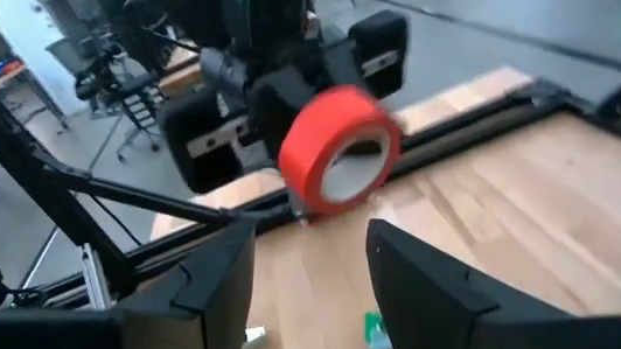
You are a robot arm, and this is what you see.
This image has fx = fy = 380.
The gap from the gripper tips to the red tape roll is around 7.8cm.
